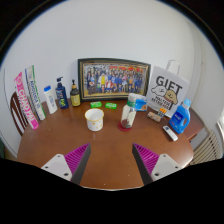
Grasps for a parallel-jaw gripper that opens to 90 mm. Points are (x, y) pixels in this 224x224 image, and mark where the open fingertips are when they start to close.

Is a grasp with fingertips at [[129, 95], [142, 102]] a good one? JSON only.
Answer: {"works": false, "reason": "misses"}

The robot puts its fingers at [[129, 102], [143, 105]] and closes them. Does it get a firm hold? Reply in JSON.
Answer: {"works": false, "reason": "finger_hits_object"}

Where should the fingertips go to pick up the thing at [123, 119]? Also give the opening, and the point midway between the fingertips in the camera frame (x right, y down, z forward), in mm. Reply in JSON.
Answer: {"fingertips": [[124, 100], [138, 103]], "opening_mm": 67, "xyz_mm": [85, -43, 388]}

